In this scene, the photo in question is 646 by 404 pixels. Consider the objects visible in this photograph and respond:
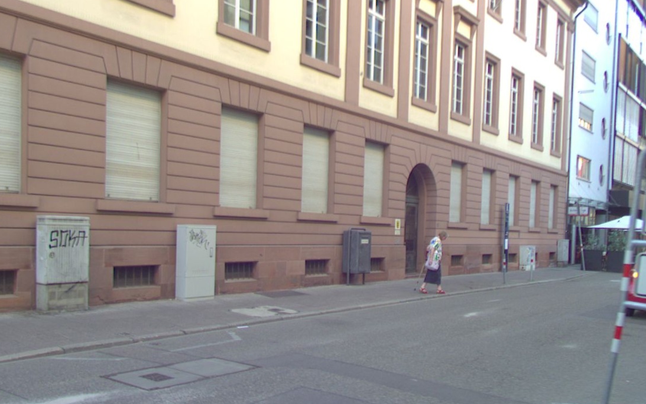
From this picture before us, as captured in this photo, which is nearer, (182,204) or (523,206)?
(182,204)

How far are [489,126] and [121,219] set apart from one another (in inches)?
658

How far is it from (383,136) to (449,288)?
186 inches

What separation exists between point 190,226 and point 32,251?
324cm

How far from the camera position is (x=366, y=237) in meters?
16.0

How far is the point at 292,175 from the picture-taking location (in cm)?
1448

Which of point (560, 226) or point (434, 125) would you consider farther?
point (560, 226)

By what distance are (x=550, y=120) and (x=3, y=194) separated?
86.0ft

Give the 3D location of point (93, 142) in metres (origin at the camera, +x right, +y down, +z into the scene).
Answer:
(-4.02, -1.00, 10.36)

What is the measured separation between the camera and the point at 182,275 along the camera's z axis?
11.5m

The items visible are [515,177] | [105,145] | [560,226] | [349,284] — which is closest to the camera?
[105,145]

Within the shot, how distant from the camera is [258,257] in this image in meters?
13.4

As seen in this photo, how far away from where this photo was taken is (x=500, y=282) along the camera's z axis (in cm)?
1976

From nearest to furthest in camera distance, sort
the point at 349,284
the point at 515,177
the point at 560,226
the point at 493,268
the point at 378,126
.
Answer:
the point at 349,284 < the point at 378,126 < the point at 493,268 < the point at 515,177 < the point at 560,226

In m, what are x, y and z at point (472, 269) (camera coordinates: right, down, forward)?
(5.70, 2.50, 22.40)

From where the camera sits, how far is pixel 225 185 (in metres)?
13.1

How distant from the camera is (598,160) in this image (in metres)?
36.6

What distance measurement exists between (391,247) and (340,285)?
2.84 metres

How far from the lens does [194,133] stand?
1210 centimetres

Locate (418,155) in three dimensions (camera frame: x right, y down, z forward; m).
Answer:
(3.09, -1.45, 19.29)

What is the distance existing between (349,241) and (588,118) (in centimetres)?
2482

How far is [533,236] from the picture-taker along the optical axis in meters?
27.7
